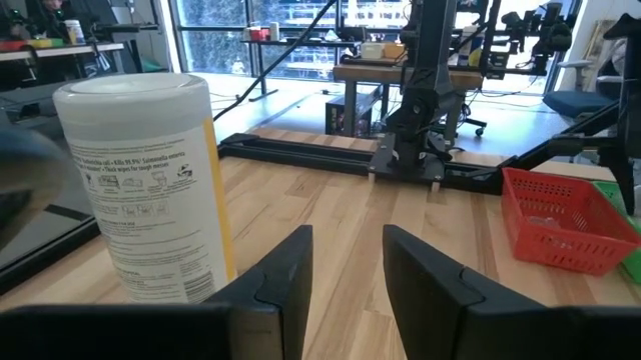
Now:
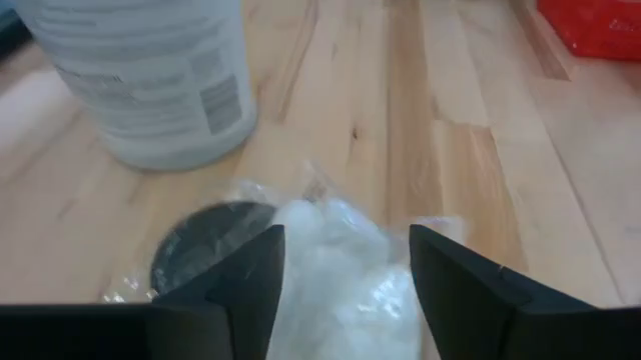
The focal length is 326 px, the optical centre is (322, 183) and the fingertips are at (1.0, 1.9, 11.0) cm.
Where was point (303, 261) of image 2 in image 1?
out of view
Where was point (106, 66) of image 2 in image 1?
[131, 267]
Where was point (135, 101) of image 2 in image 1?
[145, 286]
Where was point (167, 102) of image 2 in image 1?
[163, 287]
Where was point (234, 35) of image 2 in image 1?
[212, 250]
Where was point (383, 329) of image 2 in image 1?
out of view
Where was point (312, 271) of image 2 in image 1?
out of view
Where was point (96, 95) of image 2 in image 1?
[126, 280]
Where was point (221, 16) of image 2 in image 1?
[201, 243]
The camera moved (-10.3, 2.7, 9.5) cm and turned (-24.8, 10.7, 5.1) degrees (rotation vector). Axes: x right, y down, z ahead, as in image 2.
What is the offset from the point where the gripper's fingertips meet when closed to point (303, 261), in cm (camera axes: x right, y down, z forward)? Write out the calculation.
Same point in image 1: out of view, so can't triangulate
Depth ≈ 15.9 cm
Right of the camera = (x - centre x) × depth / focal length = (303 - 322) × 15.9 / 326 = -0.9 cm
Down from the camera = (y - centre y) × depth / focal length = (261 - 183) × 15.9 / 326 = 3.8 cm
From the fingertips = (right, down, depth) - fingertips = (-0.9, 3.8, 15.9) - (1.0, 1.9, 11.0) = (-1.9, 1.9, 4.9) cm
If I closed now, would that point be between the fingertips? no
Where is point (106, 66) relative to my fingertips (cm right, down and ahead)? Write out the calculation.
Same point in image 1: (131, 267)
Lens distortion: small
Corrected for the turn = (131, 267) rotated by (24.8, -10.7, -5.1) degrees = (48, 146)
Parallax in y = 146 - 66 = 80 px
Pixels from centre = 146 - 183 = -37 px
Depth = (focal length × move down - pixels from centre × move ahead) / parallax = (326 × 2.7 - (-37) × 9.5) / 80 = (880.2 - (-351.5)) / 80 = 1231.7 / 80 = 15.4 cm
Right of the camera ≈ -10.4 cm
Down from the camera ≈ -5.6 cm
From the fingertips = (right, down, depth) - fingertips = (-10.4, -5.6, 15.4) - (1.0, 1.9, 11.0) = (-11.4, -7.5, 4.4) cm
If I closed now, would that point be between the fingertips? no
